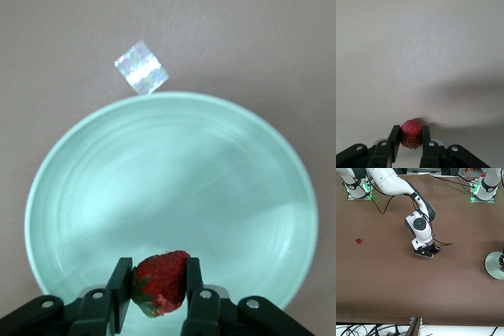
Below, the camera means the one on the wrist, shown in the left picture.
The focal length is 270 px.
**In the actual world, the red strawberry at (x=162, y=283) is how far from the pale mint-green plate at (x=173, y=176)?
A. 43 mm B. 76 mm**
B.

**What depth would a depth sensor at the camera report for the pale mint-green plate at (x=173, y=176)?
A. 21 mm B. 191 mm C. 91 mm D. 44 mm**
B.

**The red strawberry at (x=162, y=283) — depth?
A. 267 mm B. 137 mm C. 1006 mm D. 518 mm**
B.

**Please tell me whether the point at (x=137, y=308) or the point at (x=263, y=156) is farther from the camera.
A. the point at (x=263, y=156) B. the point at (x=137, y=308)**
B.

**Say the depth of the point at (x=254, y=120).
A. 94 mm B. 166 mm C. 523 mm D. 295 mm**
B.

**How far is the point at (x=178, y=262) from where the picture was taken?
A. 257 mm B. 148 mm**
B.

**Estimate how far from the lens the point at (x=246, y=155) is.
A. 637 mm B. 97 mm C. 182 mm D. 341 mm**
C.

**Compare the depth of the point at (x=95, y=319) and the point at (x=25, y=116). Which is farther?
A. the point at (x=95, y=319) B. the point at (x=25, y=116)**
B.

